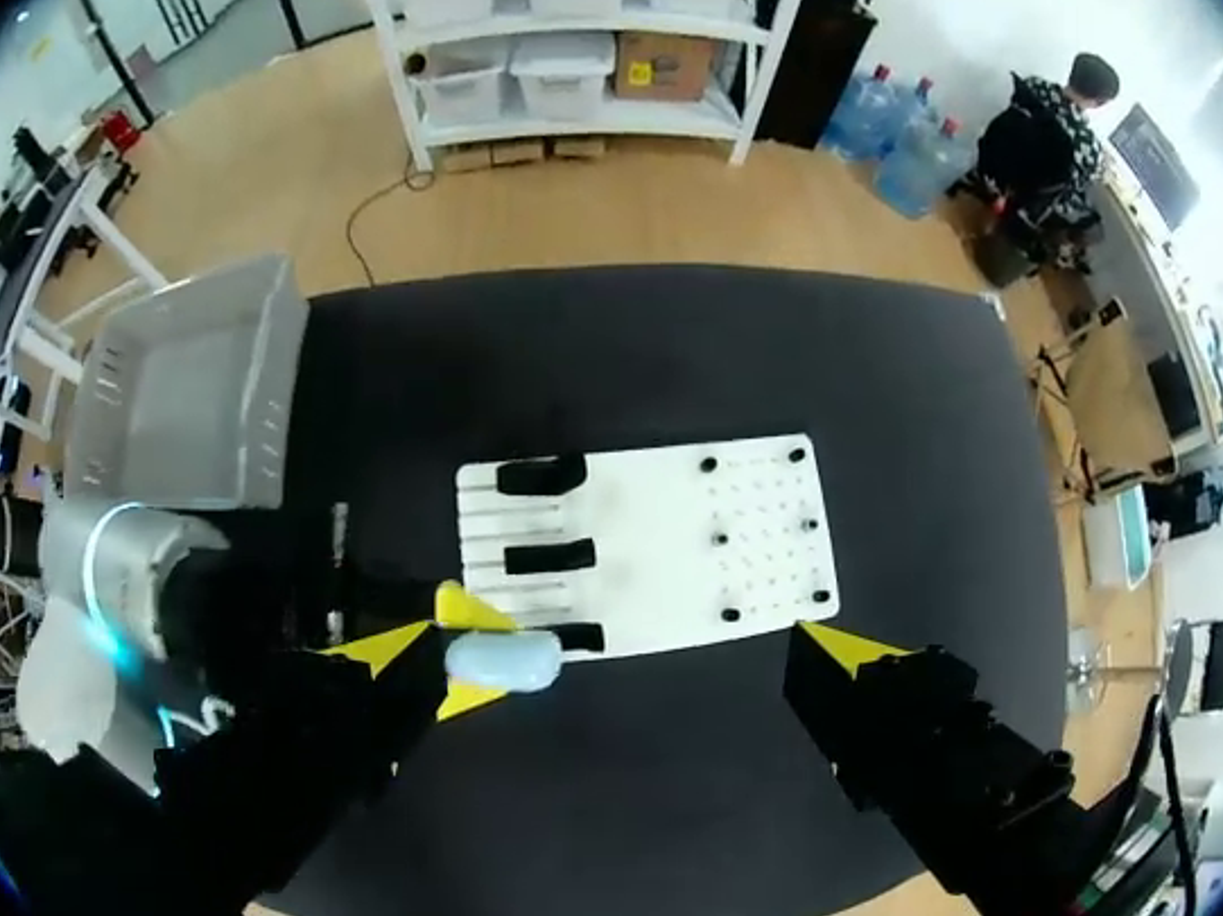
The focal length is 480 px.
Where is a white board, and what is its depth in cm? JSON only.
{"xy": [697, 539], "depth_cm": 36.7}
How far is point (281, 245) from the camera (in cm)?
127.9
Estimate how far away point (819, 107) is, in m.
1.35
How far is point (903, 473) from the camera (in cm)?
40.7
